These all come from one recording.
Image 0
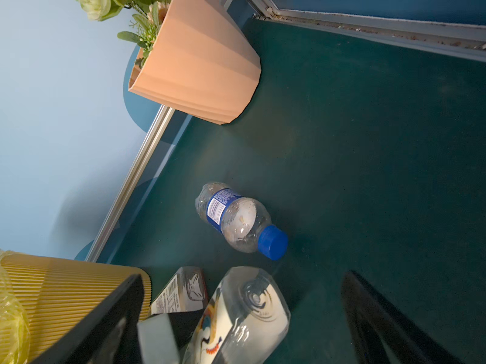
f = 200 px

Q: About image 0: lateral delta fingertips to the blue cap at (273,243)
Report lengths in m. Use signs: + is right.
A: 0.041
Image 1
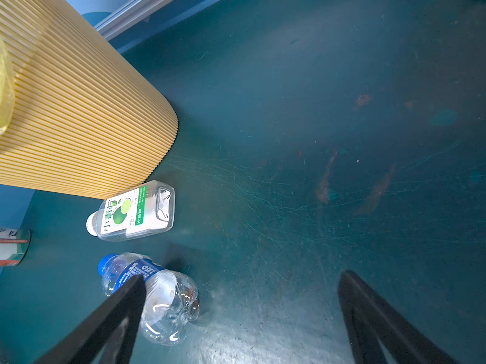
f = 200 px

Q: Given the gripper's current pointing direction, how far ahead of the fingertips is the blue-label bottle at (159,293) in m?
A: 0.074
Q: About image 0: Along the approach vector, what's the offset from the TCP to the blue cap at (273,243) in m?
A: 0.091
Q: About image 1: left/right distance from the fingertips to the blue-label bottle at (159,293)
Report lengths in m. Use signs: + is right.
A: -0.078
